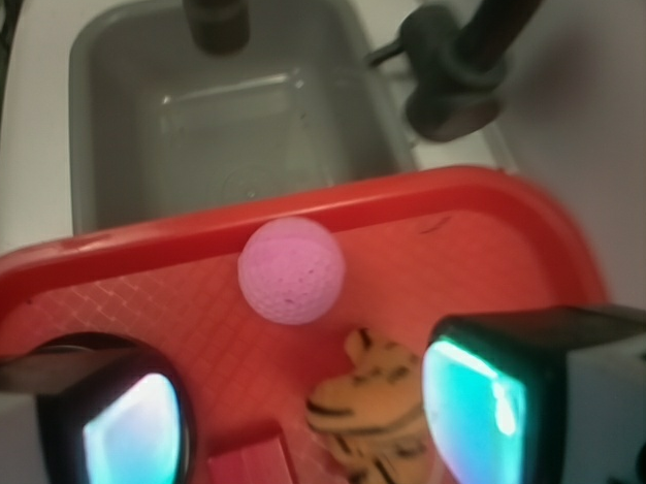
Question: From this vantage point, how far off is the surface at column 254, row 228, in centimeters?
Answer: 14.3 cm.

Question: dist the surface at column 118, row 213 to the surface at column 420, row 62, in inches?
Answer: 6.8 in.

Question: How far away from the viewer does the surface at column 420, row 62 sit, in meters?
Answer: 0.163 m.

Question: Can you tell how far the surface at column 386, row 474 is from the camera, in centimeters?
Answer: 10.1 cm.

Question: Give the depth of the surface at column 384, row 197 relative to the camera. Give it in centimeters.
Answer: 15.0 cm.

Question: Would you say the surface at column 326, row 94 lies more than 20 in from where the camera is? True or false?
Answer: False.

